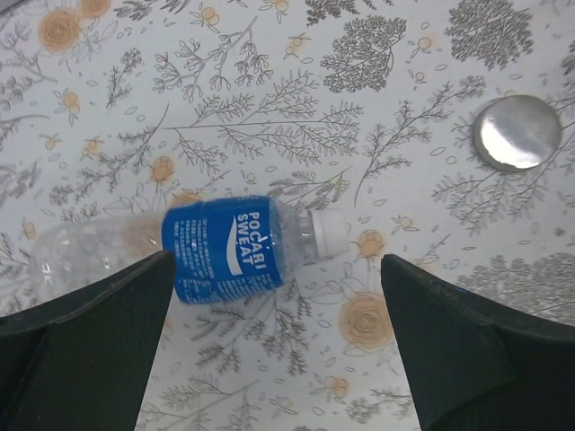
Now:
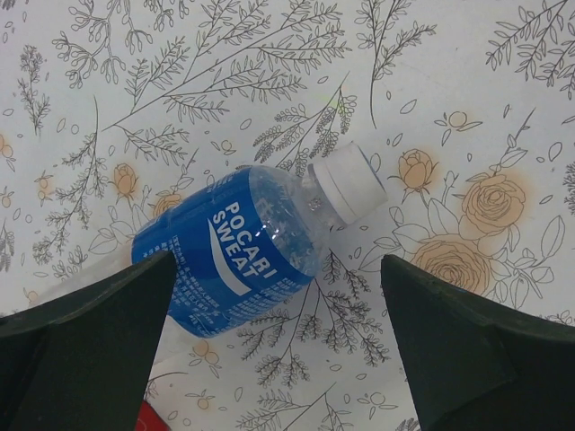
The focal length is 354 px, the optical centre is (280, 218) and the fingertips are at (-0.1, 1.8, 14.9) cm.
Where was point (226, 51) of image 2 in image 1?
[278, 118]
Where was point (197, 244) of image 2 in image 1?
[219, 229]
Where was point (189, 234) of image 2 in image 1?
[215, 220]
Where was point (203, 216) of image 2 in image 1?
[230, 213]
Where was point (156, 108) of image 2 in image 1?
[211, 131]
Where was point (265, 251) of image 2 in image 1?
[265, 249]
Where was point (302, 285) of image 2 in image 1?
[274, 286]
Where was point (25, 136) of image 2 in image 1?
[96, 105]
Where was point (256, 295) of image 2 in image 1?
[242, 279]
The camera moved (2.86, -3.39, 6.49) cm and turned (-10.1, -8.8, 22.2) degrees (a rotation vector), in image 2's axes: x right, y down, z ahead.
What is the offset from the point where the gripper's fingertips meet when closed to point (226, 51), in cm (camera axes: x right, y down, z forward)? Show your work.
In image 1: (278, 118)
Lens distortion: small
Without the rotation = (278, 118) rotated by (10.1, 8.8, -22.2) degrees = (280, 46)
Parallax in x = 280 − 226 = 54 px
Pixels from centre = 280 − 280 = 0 px
Depth = (focal length × move right − pixels from centre × move ahead) ÷ parallax = (354 × 2.86 − 0 × 6.49) ÷ 54 = (1012.44 − 0) ÷ 54 = 1012.44 ÷ 54 = 18.7 cm
Right of the camera = (x − centre x) × depth ÷ focal length = (226 − 280) × 18.7 ÷ 354 = -2.9 cm
Down from the camera = (y − centre y) × depth ÷ focal length = (51 − 218) × 18.7 ÷ 354 = -8.8 cm
Offset = (right, down, depth) − fingertips = (-2.9, -8.8, 18.7) − (-0.1, 1.8, 14.9) = (-2.8, -10.6, 3.8) cm
If I closed now, would that point be between the fingertips? no
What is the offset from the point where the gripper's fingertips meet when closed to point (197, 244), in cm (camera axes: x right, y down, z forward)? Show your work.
In image 1: (219, 229)
Lens distortion: small
Without the rotation = (219, 229) rotated by (10.1, 8.8, -22.2) degrees = (269, 180)
Parallax in x = 269 − 197 = 72 px
Pixels from centre = 269 − 280 = -11 px
Depth = (focal length × move right − pixels from centre × move ahead) ÷ parallax = (354 × 2.86 − (-11) × 6.49) ÷ 72 = (1012.44 − (-71.39)) ÷ 72 = 1083.83 ÷ 72 = 15.1 cm
Right of the camera = (x − centre x) × depth ÷ focal length = (197 − 280) × 15.1 ÷ 354 = -3.5 cm
Down from the camera = (y − centre y) × depth ÷ focal length = (244 − 218) × 15.1 ÷ 354 = 1.1 cm
Offset = (right, down, depth) − fingertips = (-3.5, 1.1, 15.1) − (-0.1, 1.8, 14.9) = (-3.4, -0.7, 0.2) cm
If I closed now, would that point be between the fingertips? maybe
